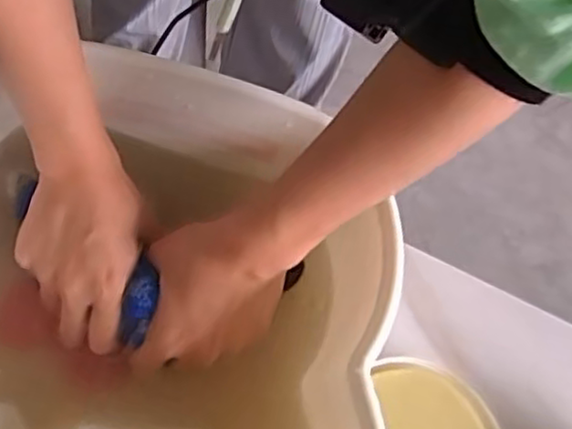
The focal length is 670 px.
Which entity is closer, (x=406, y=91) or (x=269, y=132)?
(x=406, y=91)

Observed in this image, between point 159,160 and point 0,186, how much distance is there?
0.12 m

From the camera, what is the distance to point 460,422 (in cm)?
44.1

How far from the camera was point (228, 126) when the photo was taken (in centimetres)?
41.7

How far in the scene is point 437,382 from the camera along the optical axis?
1.471ft

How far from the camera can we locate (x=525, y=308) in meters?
0.51

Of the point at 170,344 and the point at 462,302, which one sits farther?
the point at 462,302

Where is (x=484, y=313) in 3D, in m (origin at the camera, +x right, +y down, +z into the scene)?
(0.129, 0.063, 0.499)

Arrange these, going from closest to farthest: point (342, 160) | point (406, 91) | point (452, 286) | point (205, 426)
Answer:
point (406, 91) < point (342, 160) < point (205, 426) < point (452, 286)

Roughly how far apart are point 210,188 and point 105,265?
123 mm

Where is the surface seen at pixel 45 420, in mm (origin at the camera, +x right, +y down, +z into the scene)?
(-137, 115, 383)

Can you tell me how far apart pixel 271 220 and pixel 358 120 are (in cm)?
6.9

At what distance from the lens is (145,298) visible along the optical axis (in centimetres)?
37.7

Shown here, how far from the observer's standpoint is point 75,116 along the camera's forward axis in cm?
34.4

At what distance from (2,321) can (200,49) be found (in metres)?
0.52

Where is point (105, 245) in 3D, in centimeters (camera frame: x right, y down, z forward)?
(-10.3, 1.7, 37.7)

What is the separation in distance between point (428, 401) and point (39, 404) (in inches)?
9.03

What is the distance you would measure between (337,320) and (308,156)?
0.12 metres

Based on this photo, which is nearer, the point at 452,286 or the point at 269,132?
the point at 269,132

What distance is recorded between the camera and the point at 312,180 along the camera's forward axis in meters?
0.32

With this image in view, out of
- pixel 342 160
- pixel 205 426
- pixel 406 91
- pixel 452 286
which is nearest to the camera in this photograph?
pixel 406 91

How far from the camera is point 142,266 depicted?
1.289ft

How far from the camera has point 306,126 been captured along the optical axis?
1.304 feet
